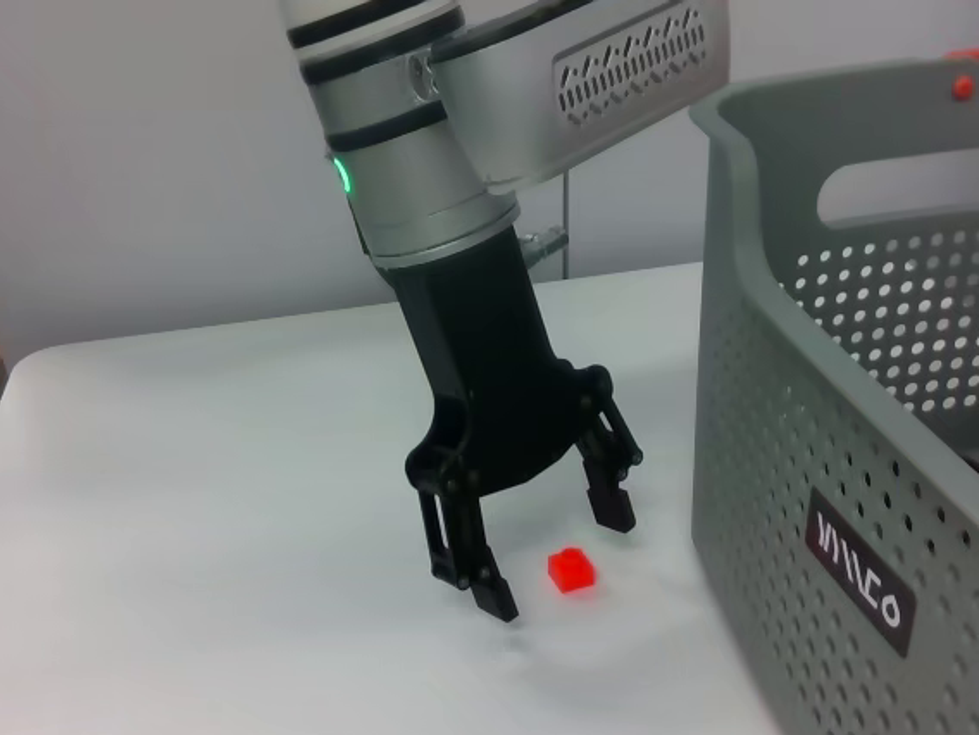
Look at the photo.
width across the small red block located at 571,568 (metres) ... 0.018
